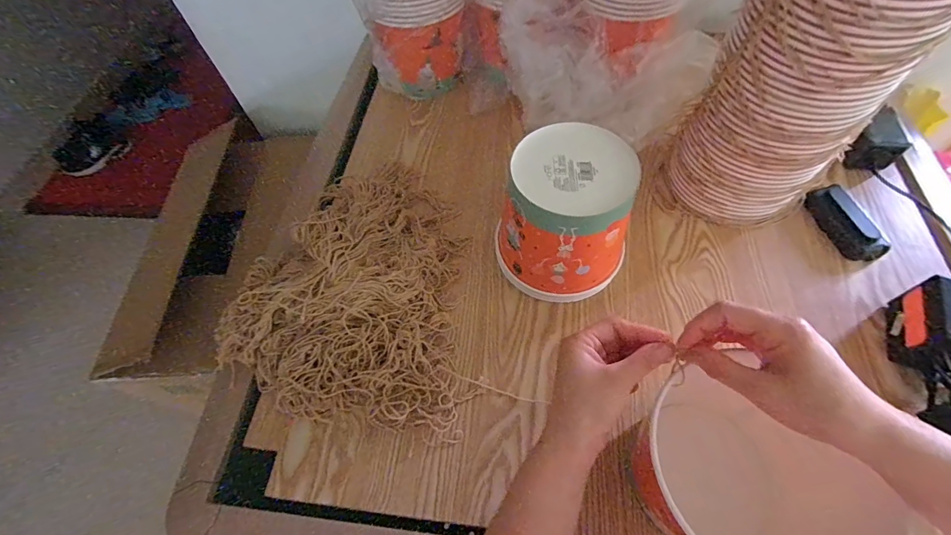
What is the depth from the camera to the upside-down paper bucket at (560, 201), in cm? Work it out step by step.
Edges: (567, 122), (567, 302)
Real size parallel to the image plane ≈ 20.8 cm
Apparent size = 302 - 122 = 180 px
Focal length ≈ 410 px
Distance from the camera = focal length · real size / apparent size = 410 · 20.8 / 180 = 47.4 cm
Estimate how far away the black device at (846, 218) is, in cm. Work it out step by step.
Edges: (816, 189), (875, 260)
Real size parallel to the image plane ≈ 11.8 cm
Apparent size = √((875 - 816)² + (260 - 189)²) = 92 px
Distance from the camera = focal length · real size / apparent size = 410 · 11.8 / 92 = 52.6 cm
